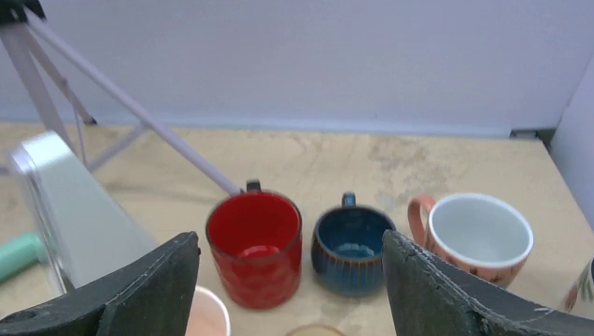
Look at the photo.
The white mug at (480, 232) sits 37.6 cm from the camera.
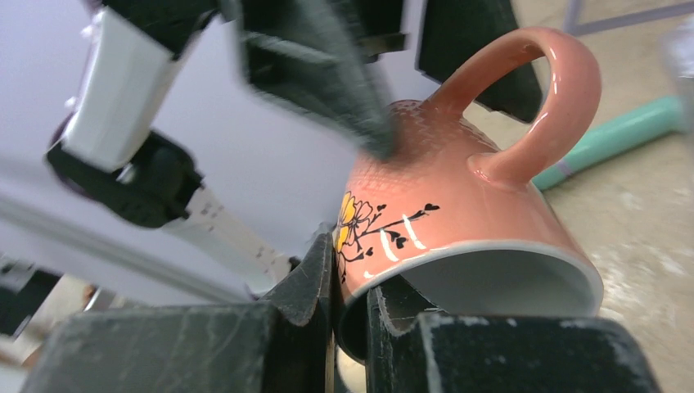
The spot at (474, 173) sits 10.4 cm from the camera.
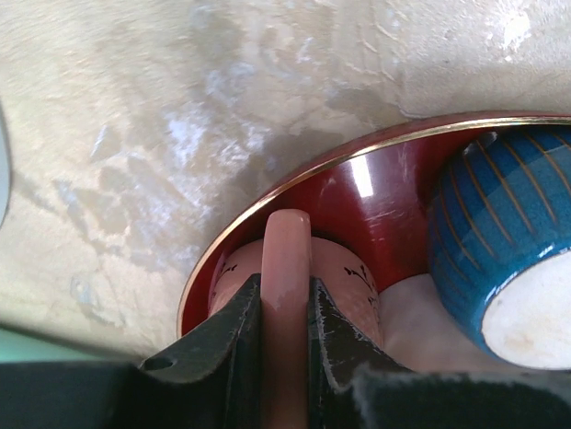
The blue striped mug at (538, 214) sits 11.0 cm from the camera.
